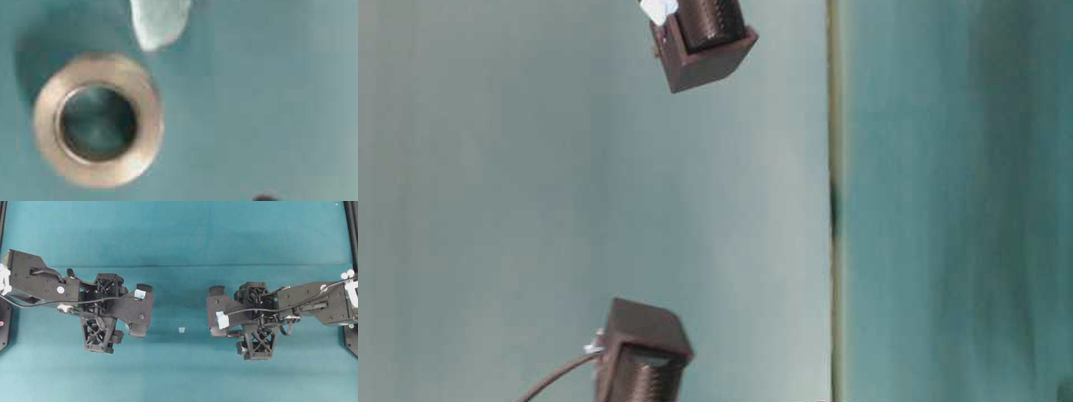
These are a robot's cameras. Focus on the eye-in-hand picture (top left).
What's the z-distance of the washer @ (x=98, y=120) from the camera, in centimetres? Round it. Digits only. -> 19
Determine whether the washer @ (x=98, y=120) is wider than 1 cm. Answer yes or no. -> Yes
